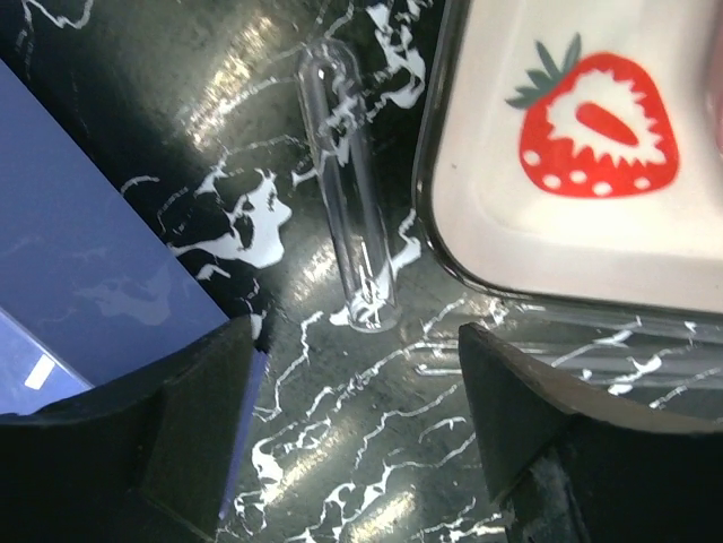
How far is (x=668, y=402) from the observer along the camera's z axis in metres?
0.214

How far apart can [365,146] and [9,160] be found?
10.7 centimetres

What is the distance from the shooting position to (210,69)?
0.467ft

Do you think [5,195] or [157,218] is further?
[157,218]

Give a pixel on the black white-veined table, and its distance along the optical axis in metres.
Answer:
[215,157], 0.157 metres

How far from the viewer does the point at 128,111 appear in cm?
14.9

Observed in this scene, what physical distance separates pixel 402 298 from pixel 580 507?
11.9 centimetres

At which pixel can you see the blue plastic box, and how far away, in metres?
(79,260), 0.130 metres

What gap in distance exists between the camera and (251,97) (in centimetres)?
14.7

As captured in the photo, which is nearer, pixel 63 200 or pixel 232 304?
pixel 63 200

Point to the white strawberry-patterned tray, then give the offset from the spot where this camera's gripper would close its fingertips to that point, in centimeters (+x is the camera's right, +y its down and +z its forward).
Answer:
(475, 242), offset (4.2, -3.1, 0.7)

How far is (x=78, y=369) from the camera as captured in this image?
0.113m

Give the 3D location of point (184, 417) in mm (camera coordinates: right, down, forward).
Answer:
(-37, 30, 91)

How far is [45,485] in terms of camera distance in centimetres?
5.5

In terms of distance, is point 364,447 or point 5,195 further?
point 364,447

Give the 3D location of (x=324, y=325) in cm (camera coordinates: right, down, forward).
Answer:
(-1.7, 2.2, 19.2)

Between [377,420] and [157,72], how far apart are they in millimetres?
176

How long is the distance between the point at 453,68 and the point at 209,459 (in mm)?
123

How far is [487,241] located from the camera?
0.157 meters

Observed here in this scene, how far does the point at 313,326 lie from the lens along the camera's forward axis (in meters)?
0.193

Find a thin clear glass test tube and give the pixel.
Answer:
(345,194)
